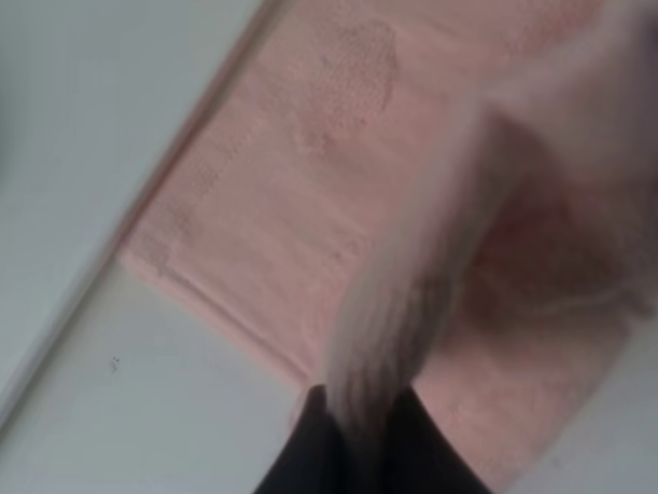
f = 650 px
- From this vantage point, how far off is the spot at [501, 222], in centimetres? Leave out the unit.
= 20
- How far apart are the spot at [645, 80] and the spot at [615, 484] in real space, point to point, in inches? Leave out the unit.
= 5
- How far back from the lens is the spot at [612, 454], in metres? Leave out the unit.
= 0.19
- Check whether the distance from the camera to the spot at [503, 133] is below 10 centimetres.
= No
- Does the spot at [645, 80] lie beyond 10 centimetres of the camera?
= Yes
